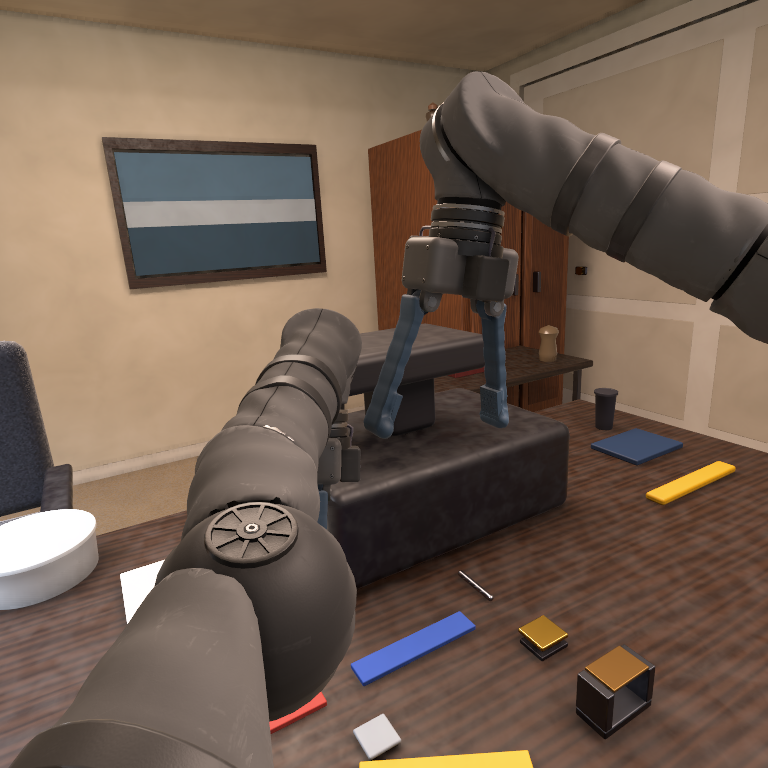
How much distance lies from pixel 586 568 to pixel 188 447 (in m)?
3.214

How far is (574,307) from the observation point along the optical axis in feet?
12.729

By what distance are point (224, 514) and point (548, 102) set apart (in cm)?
425.9

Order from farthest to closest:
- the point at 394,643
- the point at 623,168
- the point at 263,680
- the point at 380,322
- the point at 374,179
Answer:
1. the point at 380,322
2. the point at 374,179
3. the point at 394,643
4. the point at 623,168
5. the point at 263,680

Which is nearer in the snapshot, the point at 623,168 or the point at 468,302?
the point at 623,168

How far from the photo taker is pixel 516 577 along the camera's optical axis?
103.2cm

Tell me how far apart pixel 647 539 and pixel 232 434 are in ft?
3.558

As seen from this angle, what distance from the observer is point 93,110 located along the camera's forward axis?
3.042m

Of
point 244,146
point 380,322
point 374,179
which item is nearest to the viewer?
point 244,146

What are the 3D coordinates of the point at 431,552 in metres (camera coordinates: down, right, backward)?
(0.347, 0.098, -1.076)

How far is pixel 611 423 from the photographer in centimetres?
173.7

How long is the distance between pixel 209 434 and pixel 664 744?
3499 millimetres

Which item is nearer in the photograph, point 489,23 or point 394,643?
point 394,643

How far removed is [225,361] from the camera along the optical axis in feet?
12.235

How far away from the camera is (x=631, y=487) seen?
1358 mm

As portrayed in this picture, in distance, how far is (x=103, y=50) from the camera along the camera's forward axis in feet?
9.865

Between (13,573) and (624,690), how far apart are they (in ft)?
3.550

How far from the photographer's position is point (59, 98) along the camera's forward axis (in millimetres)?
2952

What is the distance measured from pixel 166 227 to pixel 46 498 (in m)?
2.244

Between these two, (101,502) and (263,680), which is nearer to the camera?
(263,680)

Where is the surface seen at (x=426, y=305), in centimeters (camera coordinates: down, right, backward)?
(-6.6, 3.6, -44.3)

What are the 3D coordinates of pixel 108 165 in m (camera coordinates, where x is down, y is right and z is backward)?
(-1.292, -1.629, -3.093)

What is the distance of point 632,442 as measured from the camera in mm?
1591
